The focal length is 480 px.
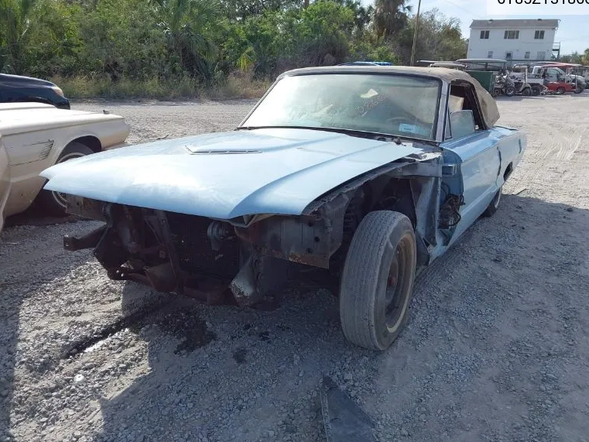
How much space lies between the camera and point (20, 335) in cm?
296

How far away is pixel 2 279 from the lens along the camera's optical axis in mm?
3672

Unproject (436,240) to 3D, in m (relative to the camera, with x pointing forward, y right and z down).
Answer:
(3.59, 1.05, 0.14)

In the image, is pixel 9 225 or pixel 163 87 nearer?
pixel 9 225

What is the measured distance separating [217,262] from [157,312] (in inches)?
30.3

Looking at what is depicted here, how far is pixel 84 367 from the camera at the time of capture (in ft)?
8.82

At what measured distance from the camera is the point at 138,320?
3173mm

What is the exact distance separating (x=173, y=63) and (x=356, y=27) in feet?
72.2

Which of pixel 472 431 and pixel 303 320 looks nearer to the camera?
pixel 472 431

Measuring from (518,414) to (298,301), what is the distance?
157cm

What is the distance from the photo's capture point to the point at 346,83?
4.04 metres

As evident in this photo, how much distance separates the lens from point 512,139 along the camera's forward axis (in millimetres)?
5375

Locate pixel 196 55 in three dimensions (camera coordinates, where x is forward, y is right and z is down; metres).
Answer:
(19.93, -4.07, -6.91)

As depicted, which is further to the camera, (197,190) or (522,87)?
(522,87)

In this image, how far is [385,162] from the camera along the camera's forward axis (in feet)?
9.01

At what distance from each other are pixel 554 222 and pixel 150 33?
17.8 m

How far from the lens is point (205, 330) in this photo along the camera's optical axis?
3086 millimetres

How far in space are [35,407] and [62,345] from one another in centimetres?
54

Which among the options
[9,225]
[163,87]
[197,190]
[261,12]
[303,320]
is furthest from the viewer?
[261,12]

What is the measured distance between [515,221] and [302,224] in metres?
4.07

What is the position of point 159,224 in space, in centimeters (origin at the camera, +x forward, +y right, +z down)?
(270, -77, 2)

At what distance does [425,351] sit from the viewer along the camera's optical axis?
298 centimetres

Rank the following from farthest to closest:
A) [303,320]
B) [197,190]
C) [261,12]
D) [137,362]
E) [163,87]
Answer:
[261,12] → [163,87] → [303,320] → [137,362] → [197,190]
